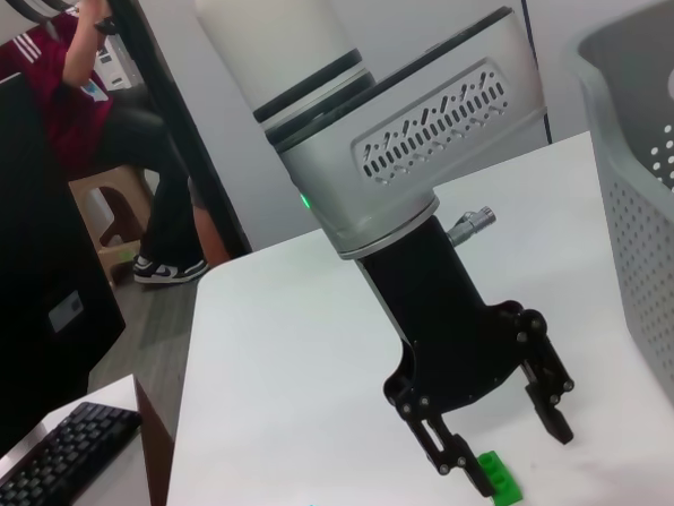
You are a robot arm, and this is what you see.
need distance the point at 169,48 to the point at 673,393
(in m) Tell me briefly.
The actual distance between the point at 169,48 and the point at 673,393 is close to 0.575m.
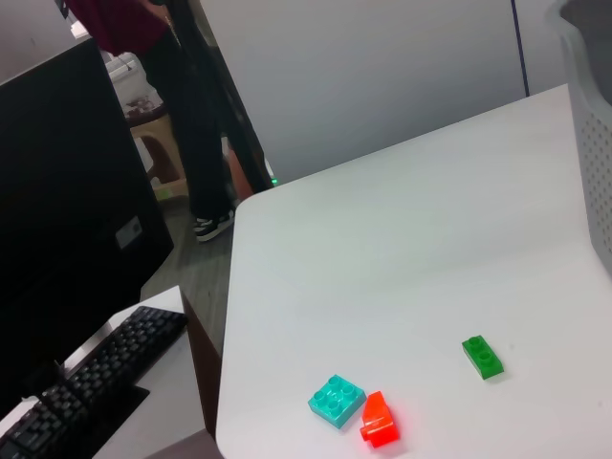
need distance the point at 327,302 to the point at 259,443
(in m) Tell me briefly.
The actual distance between the point at 327,302 and the point at 259,443 is close to 0.146m.
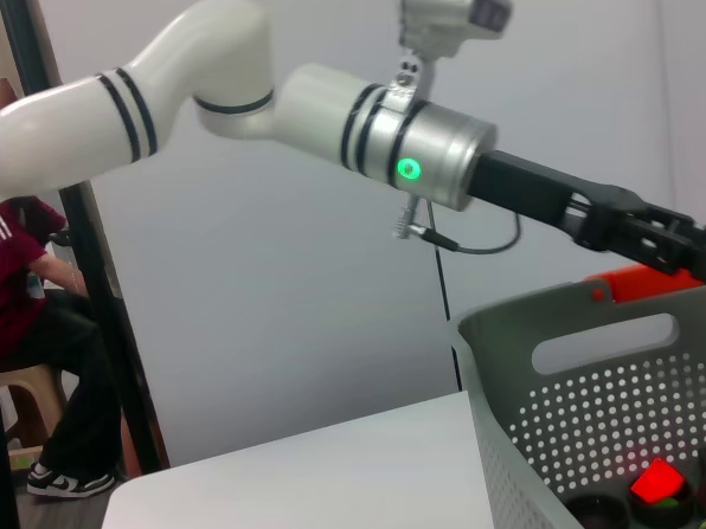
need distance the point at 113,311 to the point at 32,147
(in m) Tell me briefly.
The actual distance between the point at 113,311 and the point at 32,147 is close to 0.749m.
